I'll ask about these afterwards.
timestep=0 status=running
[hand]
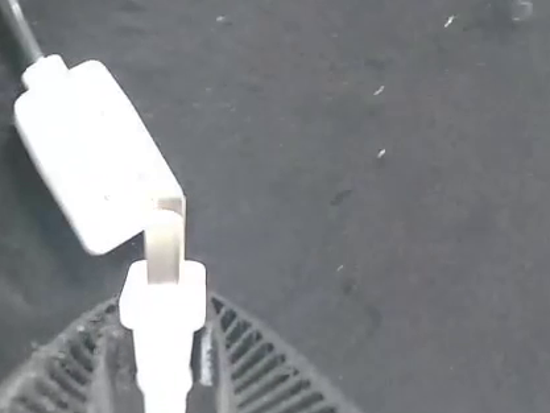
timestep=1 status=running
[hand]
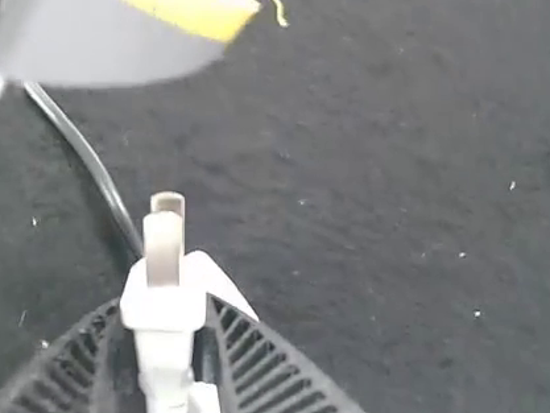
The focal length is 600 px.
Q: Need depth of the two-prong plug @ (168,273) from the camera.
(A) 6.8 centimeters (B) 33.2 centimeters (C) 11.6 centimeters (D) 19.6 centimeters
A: C
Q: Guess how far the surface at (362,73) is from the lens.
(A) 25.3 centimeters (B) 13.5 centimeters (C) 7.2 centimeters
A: A
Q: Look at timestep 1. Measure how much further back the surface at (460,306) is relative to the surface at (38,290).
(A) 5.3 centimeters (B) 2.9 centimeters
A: A
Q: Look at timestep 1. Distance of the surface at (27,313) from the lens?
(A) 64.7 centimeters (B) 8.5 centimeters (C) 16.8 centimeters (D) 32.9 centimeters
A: C
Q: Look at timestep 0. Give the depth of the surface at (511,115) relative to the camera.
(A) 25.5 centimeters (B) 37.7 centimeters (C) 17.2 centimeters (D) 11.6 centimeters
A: A
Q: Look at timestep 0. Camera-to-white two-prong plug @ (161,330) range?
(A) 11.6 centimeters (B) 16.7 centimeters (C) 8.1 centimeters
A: A
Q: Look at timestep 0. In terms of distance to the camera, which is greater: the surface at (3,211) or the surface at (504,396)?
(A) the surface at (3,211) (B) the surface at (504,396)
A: B
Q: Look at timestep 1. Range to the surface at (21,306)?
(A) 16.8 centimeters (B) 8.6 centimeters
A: A
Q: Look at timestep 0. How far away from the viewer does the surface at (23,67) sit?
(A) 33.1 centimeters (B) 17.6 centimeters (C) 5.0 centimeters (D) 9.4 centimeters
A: B
